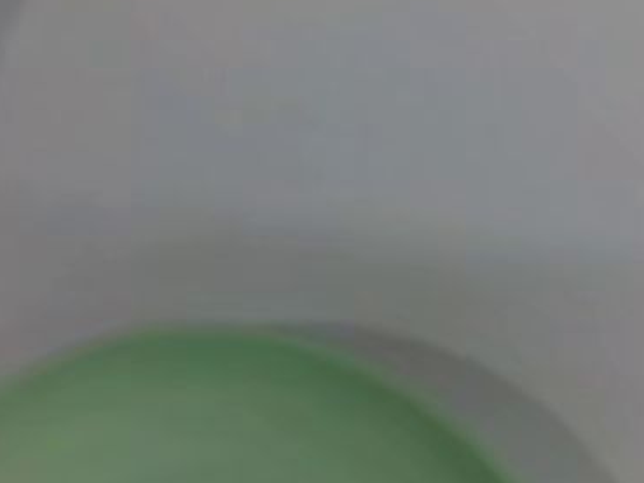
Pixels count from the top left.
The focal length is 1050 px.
Give the depth of pixel (602, 377) relative to the camera.
Answer:
0.278 m.
Please determine how far apart pixel (325, 168) and pixel (252, 302) are.
Answer:
0.046 m.
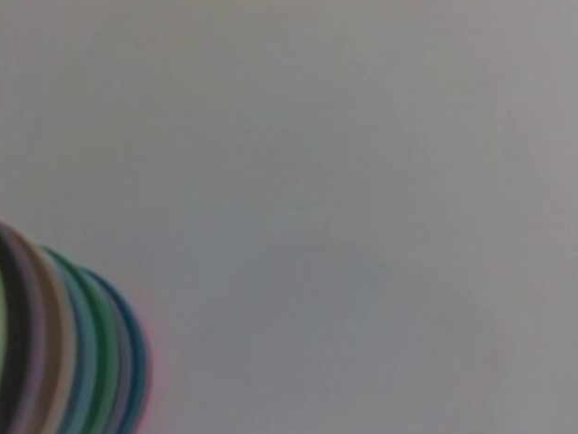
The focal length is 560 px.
Give the depth of pixel (65, 238) relative to the camera.
Answer:
0.490 m.
Please determine how far apart pixel (65, 238) and pixel (42, 27) are.
Answer:
0.215 m.
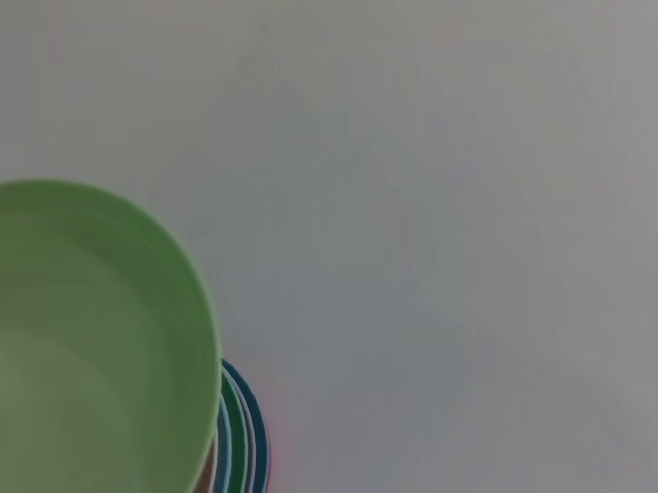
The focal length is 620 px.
Give the depth of pixel (380, 419) relative to the camera.
Answer:
0.499 m.
Please determine how far apart pixel (292, 221) and pixel (597, 465) are.
Answer:
0.310 m.
